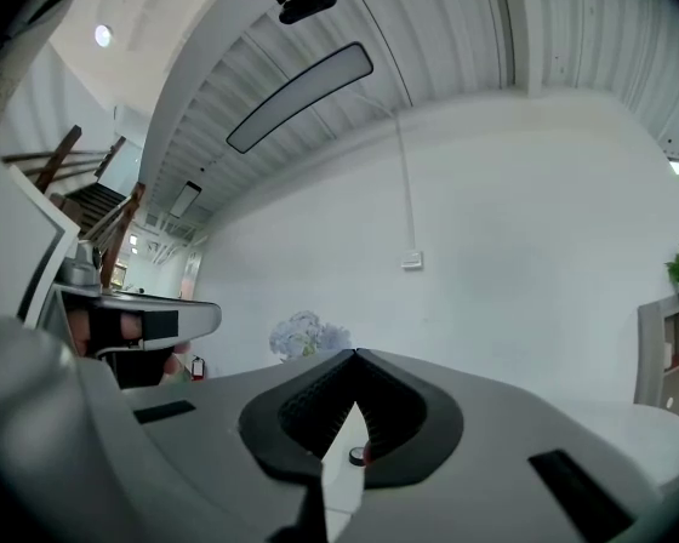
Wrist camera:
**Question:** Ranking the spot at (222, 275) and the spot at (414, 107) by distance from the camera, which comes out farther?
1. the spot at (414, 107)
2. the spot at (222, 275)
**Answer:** 2.

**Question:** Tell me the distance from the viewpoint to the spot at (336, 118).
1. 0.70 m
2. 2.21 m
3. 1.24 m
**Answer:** 3.

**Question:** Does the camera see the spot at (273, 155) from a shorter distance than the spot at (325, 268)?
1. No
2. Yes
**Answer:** 1.

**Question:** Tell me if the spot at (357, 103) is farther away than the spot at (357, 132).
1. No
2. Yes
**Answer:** 1.

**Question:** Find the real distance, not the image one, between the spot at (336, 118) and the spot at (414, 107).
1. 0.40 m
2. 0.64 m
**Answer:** 2.

